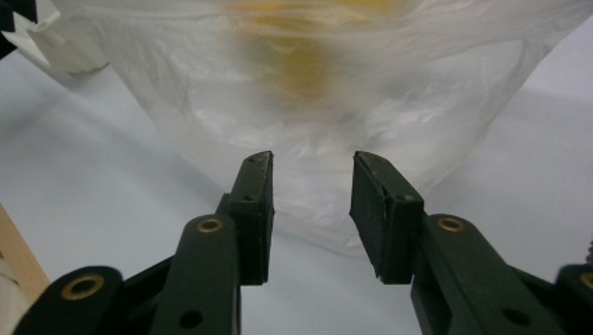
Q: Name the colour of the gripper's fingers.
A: The gripper's fingers are black.
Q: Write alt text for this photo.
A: A robot gripper with two open fingers faces a translucent plastic bag with something yellow showing through it, above a pale surface.
Q: Which of these is closer to the viewer: the bag seen at (336, 84) or the surface at (445, 284)?
A: The surface at (445, 284)
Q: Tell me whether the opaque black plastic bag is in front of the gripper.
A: There is a plastic bag in front of the gripper, but it is translucent and whitish rather than opaque black.
